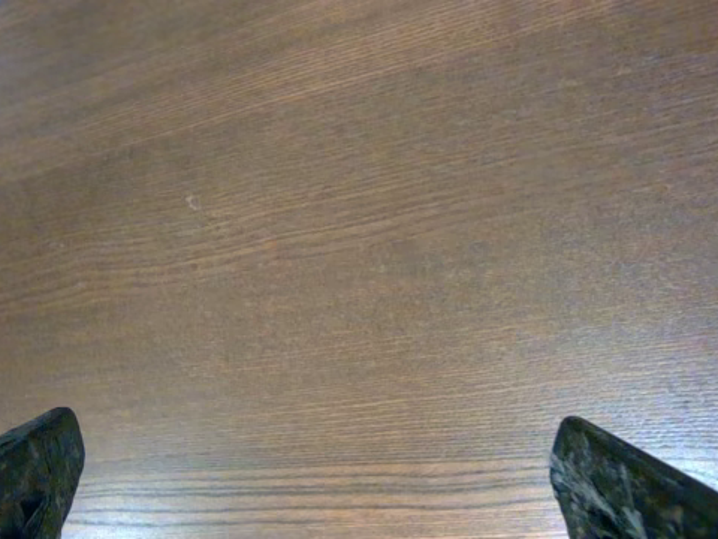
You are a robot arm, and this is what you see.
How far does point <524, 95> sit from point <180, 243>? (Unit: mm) 242mm
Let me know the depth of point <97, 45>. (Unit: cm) 34.5cm
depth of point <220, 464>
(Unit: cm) 32.6cm
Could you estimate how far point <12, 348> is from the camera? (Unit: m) 0.355m
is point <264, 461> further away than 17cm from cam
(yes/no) yes
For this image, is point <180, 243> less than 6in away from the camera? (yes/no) no
